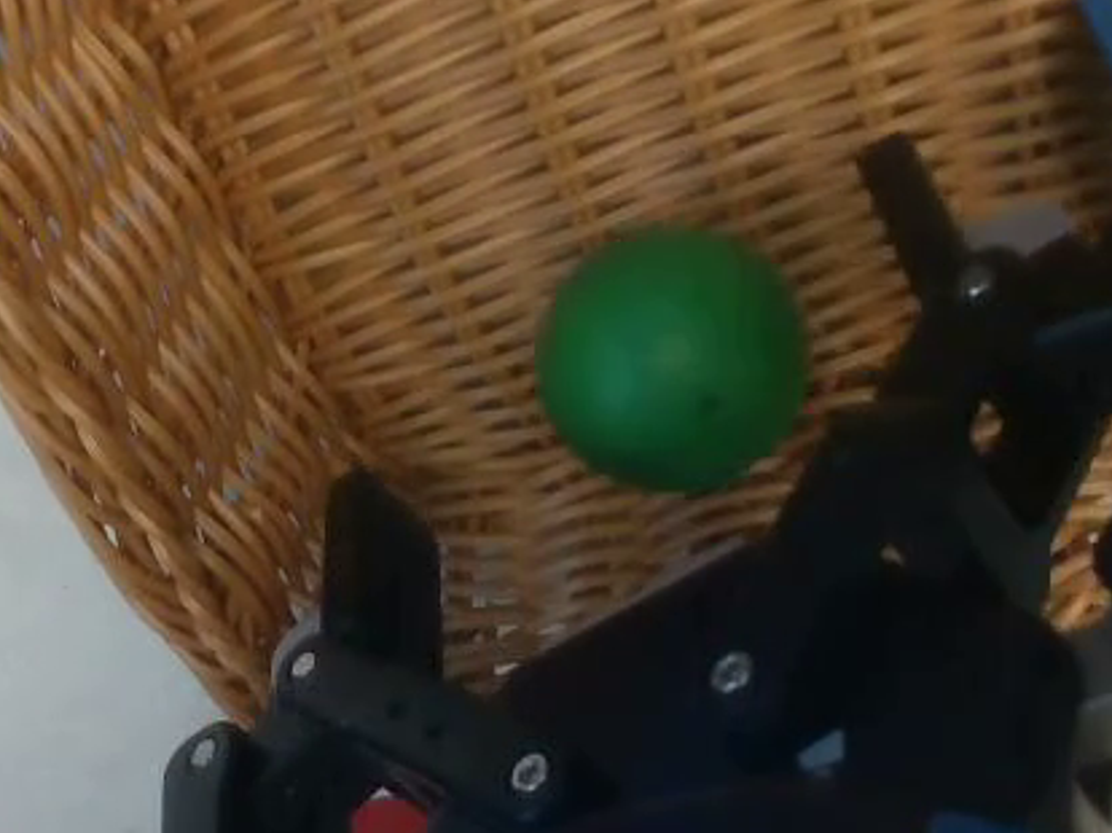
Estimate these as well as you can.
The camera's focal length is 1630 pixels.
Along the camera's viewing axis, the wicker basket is 28.8 centimeters out.
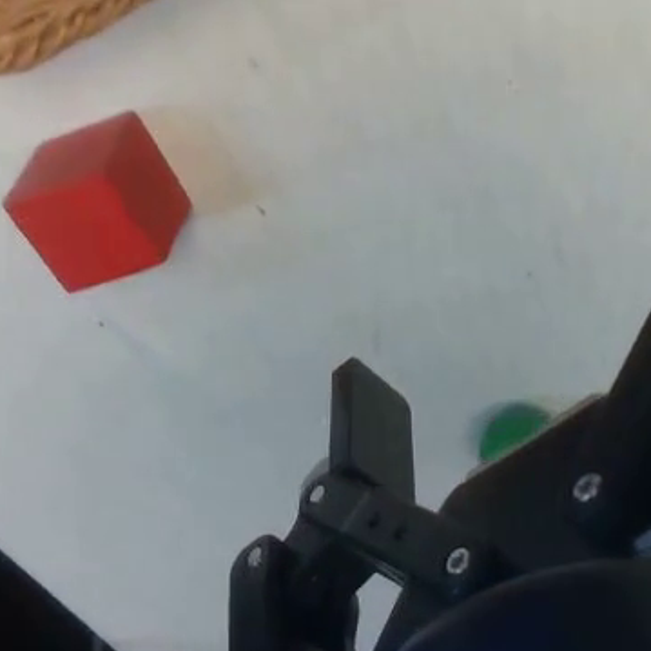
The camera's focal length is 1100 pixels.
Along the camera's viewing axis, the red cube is 43.9 centimeters out.
